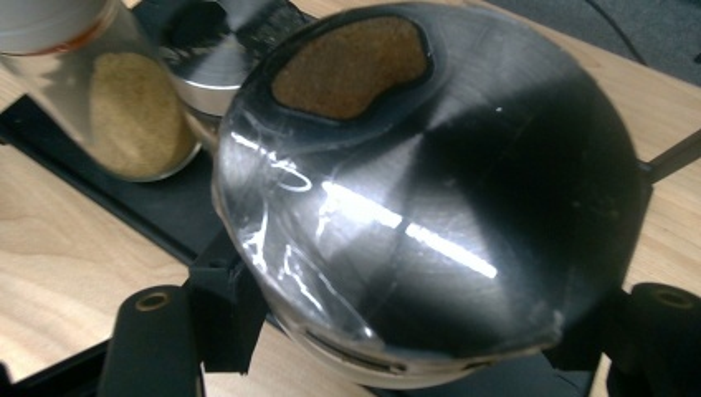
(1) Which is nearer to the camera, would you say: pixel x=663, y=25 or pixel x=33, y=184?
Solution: pixel x=33, y=184
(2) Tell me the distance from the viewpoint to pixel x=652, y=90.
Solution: 28.8cm
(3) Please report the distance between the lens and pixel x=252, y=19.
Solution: 14.0cm
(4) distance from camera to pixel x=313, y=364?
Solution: 20.5cm
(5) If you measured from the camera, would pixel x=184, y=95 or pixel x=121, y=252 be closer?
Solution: pixel x=184, y=95
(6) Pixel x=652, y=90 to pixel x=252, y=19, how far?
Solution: 32.0cm
